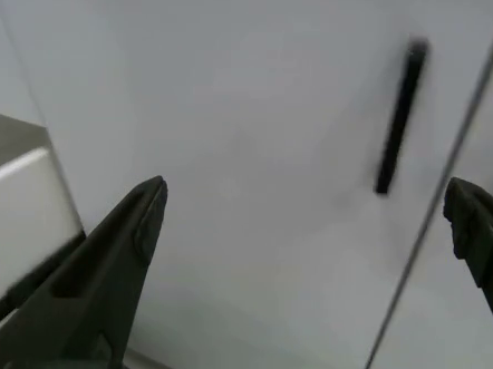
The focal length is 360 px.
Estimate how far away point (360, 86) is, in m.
0.236
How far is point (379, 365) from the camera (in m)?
0.396
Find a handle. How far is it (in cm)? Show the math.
Pixel: (419, 45)
Edge pixels: (383, 194), (420, 39)
Size in the image = sqrt((420 - 383)^2 + (194 - 39)^2) = 159 px
Actual size ≈ 10.1 cm
Distance from the camera = focal length * actual size / size in the image = 360 * 10.1 / 159 = 22.9 cm
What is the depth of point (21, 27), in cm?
31.6
